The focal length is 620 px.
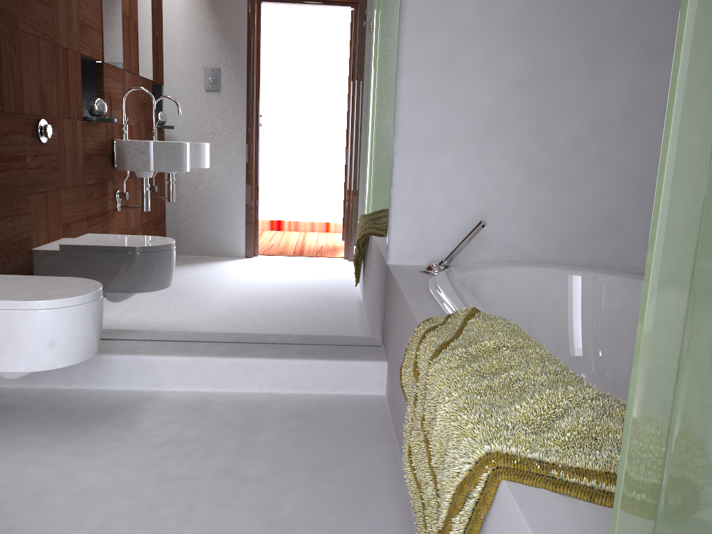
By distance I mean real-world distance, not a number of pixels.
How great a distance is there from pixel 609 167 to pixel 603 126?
0.51 ft

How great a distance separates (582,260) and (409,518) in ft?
4.32

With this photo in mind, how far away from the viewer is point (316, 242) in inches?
90.3

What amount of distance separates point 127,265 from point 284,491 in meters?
1.12

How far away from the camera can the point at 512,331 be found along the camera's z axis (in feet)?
4.30

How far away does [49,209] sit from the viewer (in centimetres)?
222

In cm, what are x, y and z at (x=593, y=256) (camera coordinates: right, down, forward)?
(92, -4, 238)

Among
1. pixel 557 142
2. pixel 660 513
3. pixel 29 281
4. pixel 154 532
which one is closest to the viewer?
pixel 660 513

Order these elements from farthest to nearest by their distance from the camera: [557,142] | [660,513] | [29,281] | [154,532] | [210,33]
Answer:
[557,142], [210,33], [29,281], [154,532], [660,513]

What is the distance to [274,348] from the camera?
233 centimetres

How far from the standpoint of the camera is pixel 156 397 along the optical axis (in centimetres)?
214

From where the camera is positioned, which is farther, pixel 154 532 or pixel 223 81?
pixel 223 81

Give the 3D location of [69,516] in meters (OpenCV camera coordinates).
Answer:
(-0.67, 0.59, 1.45)

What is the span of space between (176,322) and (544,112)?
1572mm

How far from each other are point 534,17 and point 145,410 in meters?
1.91

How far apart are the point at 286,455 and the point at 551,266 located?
3.81 feet

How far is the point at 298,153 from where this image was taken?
2226 millimetres

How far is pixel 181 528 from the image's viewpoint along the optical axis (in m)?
1.43

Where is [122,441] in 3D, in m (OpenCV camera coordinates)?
(-0.69, 0.52, 1.82)

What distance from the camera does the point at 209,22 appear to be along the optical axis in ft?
6.98

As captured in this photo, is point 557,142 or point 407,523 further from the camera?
point 557,142

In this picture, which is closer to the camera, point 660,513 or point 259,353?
point 660,513

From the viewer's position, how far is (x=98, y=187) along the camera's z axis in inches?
87.2
